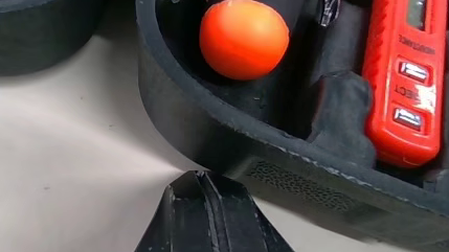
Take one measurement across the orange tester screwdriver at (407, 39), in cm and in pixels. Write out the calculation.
Real size: about 1.9 cm
Endpoints: (367, 38), (446, 41)
Apparent size = sqrt((446 - 367)^2 + (41 - 38)^2) = 79 px
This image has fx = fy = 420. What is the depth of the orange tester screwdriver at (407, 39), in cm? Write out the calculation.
Distance from the camera = focal length * real size / apparent size = 420 * 1.9 / 79 = 10.1 cm
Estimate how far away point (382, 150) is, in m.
0.09
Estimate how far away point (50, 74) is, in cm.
10.7
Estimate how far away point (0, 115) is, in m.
0.10
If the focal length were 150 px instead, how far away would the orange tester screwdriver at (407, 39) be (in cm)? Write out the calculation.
Distance from the camera = focal length * real size / apparent size = 150 * 1.9 / 79 = 3.6 cm
